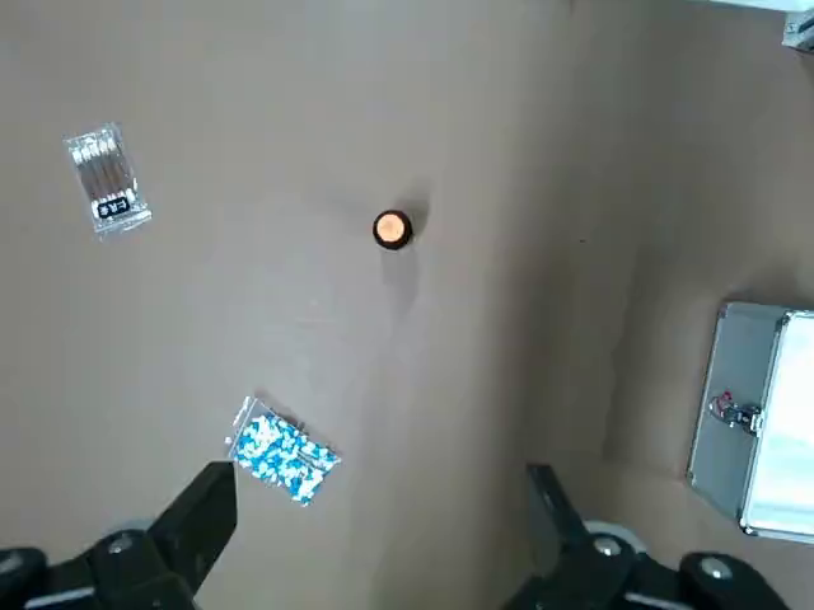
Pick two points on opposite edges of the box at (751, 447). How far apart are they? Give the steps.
Actual size ≈ 25.3 cm
Edge pixels: (751, 304), (751, 534)
Size in pixels = 534 - 304 = 230 px
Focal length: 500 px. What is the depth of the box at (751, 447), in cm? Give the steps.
Depth = focal length * actual size / size in pixels = 500 * 25.3 / 230 = 55.0 cm
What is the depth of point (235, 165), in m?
0.62
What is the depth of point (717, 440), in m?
0.59
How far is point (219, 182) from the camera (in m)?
0.62
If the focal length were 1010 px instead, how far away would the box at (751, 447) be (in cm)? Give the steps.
Depth = focal length * actual size / size in pixels = 1010 * 25.3 / 230 = 111.1 cm
